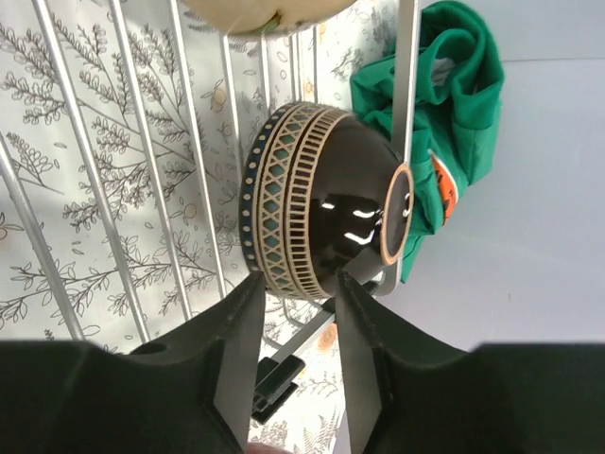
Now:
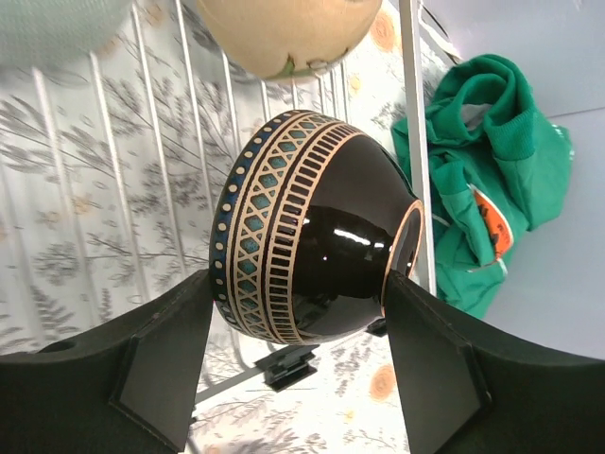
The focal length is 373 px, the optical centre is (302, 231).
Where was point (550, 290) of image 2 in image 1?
[467, 234]
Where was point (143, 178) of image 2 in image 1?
[79, 178]
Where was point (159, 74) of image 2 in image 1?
[85, 18]
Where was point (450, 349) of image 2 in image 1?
on the gripper
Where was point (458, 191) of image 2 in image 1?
[422, 161]
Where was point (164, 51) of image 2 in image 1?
out of view
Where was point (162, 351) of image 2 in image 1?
on the gripper
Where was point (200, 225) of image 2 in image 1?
[158, 225]
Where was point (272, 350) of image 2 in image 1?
hidden
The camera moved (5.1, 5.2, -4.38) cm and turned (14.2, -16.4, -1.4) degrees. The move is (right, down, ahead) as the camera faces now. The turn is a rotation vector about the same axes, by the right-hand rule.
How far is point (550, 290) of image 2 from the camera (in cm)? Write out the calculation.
Match in image 1: (467, 234)
Lens distortion: small
Corrected for the turn = (467, 234) rotated by (-14.2, 16.4, 1.4) degrees = (628, 346)
Parallax in x = 628 - 550 = 78 px
Pixels from centre = 628 - 302 = 326 px
Depth = (focal length * move right - pixels from centre * move ahead) / parallax = (373 * 5.1 - 326 * (-4.38)) / 78 = (1902.3 - (-1427.88)) / 78 = 3330.18 / 78 = 42.7 cm
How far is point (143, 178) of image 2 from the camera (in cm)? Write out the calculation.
Match in image 1: (79, 178)
Lens distortion: small
Corrected for the turn = (79, 178) rotated by (-14.2, 16.4, 1.4) degrees = (207, 269)
Parallax in y = 269 - 178 = 91 px
Pixels from centre = 269 - 231 = 38 px
Depth = (focal length * move down - pixels from centre * move ahead) / parallax = (373 * 5.2 - 38 * (-4.38)) / 91 = (1939.6 - (-166.44)) / 91 = 2106.04 / 91 = 23.1 cm
